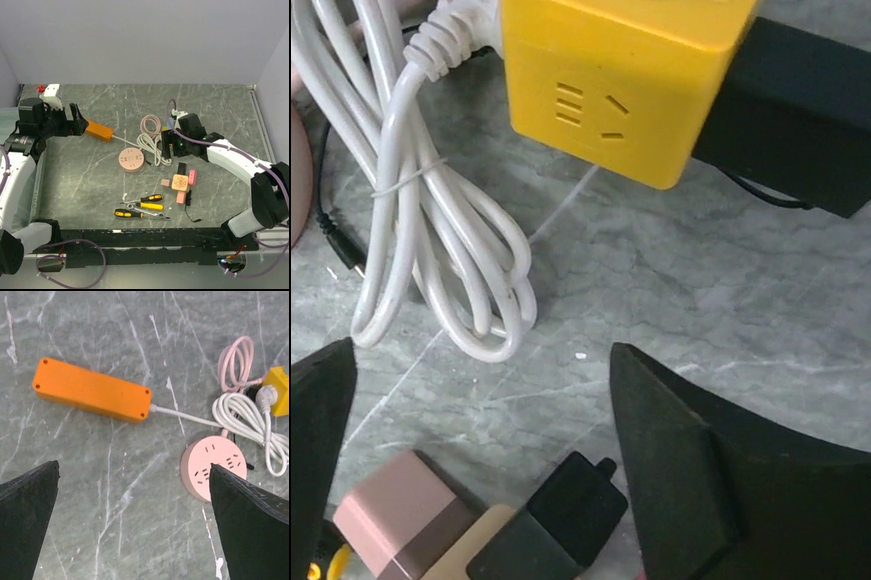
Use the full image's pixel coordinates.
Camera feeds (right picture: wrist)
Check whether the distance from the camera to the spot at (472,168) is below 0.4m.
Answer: Yes
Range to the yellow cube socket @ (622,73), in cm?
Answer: Around 13.4cm
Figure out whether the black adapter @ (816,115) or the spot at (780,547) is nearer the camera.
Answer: The spot at (780,547)
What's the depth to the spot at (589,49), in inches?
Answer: Around 5.2in
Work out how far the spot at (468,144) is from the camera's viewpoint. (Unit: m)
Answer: Around 0.208m
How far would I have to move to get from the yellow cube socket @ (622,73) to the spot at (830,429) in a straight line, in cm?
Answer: Around 16.8cm
